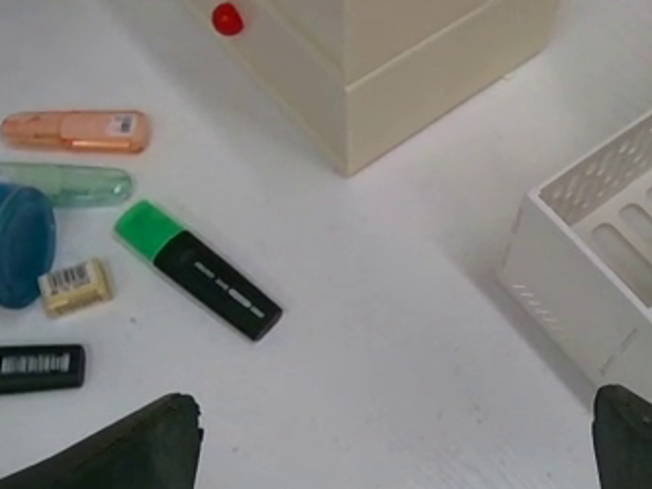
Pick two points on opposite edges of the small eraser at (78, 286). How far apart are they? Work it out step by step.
Actual span ~ 3.5 cm
Edge pixels: (41, 298), (106, 277)
Span in the image = sqrt((106 - 41)**2 + (298 - 277)**2) = 68 px
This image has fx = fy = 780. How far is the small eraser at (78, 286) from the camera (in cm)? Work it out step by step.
Depth = focal length * actual span / span in the image = 780 * 3.5 / 68 = 40.1 cm
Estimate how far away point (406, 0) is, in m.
0.37
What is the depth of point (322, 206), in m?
0.46
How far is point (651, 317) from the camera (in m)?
0.34
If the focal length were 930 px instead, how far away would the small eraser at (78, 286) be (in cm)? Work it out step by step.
Depth = focal length * actual span / span in the image = 930 * 3.5 / 68 = 47.9 cm
